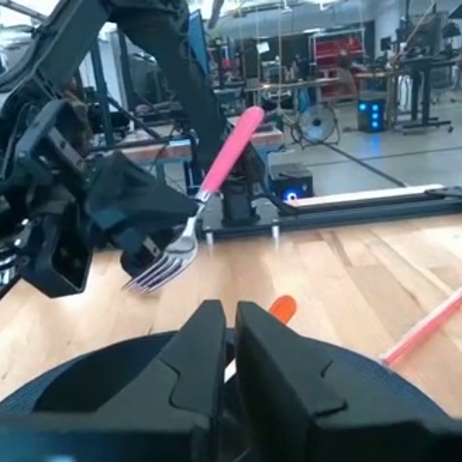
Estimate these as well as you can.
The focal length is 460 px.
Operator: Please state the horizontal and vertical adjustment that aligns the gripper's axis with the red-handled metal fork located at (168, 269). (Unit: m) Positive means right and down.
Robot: [-0.028, 0.109]
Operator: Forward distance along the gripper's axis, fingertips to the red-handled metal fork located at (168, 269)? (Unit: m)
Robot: 0.290
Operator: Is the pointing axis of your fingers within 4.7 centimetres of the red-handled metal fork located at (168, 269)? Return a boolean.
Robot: false
